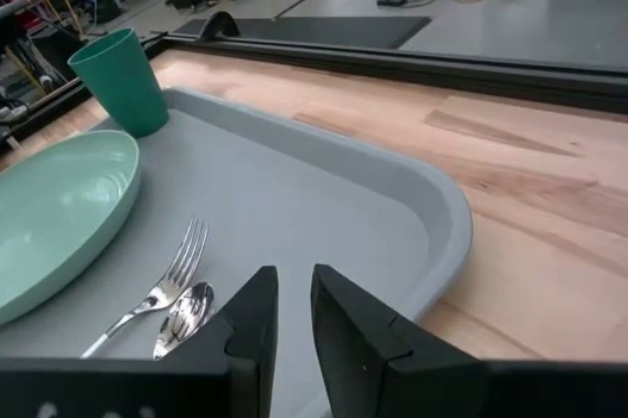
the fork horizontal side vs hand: left
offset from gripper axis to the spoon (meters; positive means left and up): (0.052, -0.082)
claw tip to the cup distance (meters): 0.368
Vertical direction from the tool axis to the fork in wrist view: down
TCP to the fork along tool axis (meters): 0.139
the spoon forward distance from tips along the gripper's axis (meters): 0.107
